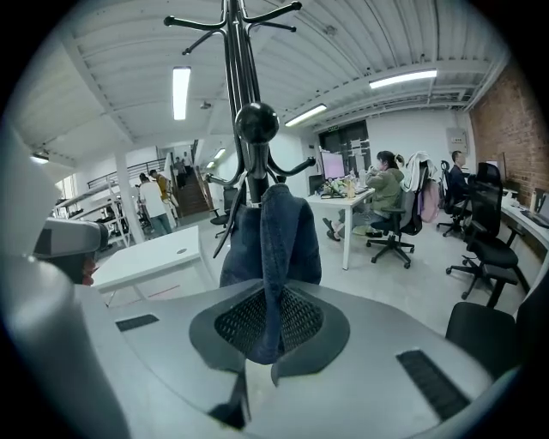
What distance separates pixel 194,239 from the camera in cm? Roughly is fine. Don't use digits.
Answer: seventy-two centimetres
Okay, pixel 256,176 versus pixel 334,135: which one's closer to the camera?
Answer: pixel 256,176
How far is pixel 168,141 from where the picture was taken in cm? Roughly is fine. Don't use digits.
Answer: two hundred fifty-five centimetres
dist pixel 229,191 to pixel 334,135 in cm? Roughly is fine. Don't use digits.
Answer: four hundred five centimetres
